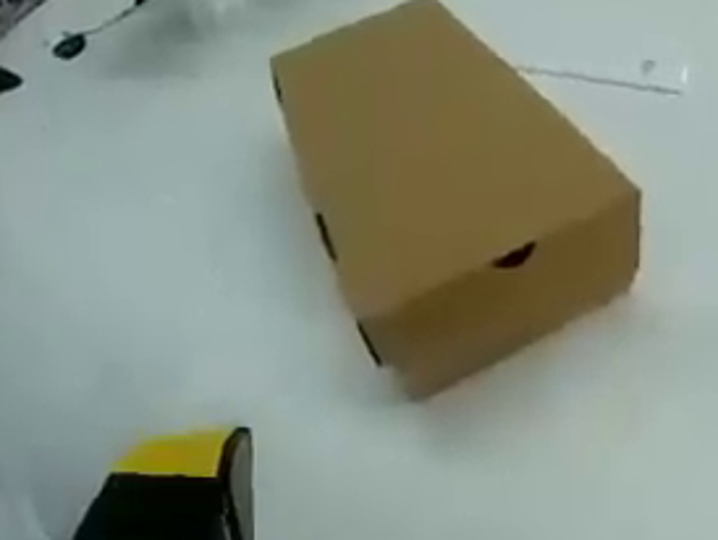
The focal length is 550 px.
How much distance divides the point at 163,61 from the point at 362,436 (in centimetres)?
65.0

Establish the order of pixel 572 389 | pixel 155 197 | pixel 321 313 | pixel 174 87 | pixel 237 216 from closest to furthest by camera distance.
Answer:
pixel 572 389 < pixel 321 313 < pixel 237 216 < pixel 155 197 < pixel 174 87

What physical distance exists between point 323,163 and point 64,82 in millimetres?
775

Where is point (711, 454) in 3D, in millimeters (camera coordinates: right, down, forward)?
(177, 106, 237)

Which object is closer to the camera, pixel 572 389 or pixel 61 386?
pixel 572 389

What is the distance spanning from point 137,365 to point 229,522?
13.66 inches

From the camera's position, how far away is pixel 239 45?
27.10 inches

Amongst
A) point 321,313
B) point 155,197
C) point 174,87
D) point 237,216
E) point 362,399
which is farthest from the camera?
point 174,87

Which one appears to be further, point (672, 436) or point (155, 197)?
point (155, 197)

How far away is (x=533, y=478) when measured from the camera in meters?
0.269

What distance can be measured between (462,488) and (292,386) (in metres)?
0.127

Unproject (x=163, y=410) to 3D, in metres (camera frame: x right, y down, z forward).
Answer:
(-0.143, 0.101, 0.369)

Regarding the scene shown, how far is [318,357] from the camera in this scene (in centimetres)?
35.8

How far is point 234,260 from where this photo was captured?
1.428 ft

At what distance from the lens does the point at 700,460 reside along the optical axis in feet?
0.782

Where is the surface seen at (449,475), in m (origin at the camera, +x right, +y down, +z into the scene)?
(0.043, 0.113, 0.285)

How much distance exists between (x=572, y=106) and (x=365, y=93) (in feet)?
0.633

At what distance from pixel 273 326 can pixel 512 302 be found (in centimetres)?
17.9

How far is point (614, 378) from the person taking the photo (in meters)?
0.285

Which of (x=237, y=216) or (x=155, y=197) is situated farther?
(x=155, y=197)

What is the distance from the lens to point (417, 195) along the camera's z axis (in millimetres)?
289

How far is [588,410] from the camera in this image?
0.919 feet

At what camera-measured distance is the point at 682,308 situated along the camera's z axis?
0.294 metres
